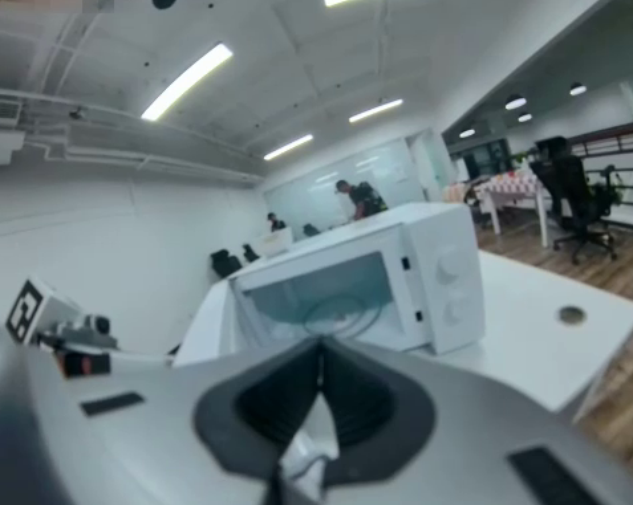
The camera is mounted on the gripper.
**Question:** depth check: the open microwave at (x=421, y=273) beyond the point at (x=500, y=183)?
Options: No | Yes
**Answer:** No

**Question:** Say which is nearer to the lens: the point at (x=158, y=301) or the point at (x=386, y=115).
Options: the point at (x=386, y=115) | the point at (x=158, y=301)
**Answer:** the point at (x=158, y=301)

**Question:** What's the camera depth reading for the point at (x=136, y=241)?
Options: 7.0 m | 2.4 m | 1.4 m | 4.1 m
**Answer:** 2.4 m

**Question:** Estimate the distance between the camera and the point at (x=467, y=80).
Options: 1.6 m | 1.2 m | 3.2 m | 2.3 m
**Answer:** 2.3 m

